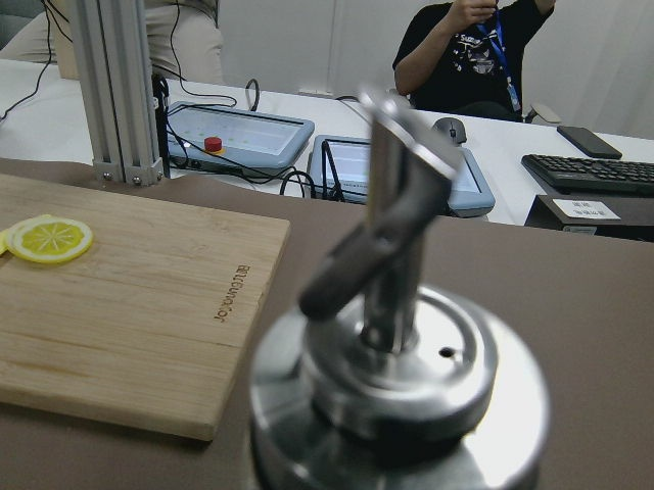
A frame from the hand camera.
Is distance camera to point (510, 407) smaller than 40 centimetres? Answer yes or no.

yes

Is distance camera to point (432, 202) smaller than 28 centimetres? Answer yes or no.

yes

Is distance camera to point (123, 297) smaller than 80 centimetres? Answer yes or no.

yes

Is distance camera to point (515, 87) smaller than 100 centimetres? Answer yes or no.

no

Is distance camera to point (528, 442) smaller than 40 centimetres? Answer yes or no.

yes

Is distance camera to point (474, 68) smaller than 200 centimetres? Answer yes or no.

yes

